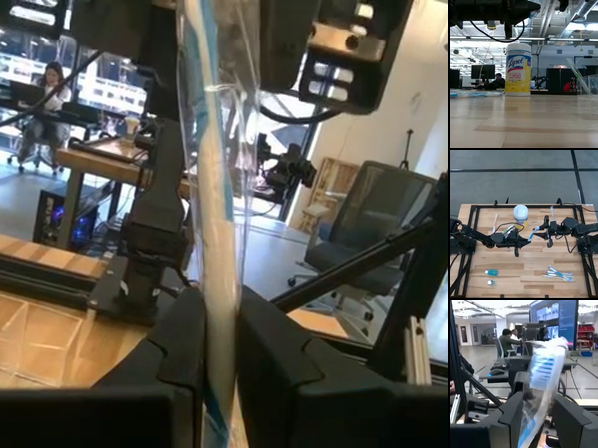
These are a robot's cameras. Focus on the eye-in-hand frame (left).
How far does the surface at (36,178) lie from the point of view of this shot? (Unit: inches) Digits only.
160.3
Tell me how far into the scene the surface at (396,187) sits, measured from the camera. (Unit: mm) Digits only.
2639
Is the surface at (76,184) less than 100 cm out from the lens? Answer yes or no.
No.
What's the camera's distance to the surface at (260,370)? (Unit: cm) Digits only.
7.3
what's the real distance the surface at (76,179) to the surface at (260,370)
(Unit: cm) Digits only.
186.7
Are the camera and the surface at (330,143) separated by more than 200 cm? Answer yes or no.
Yes.
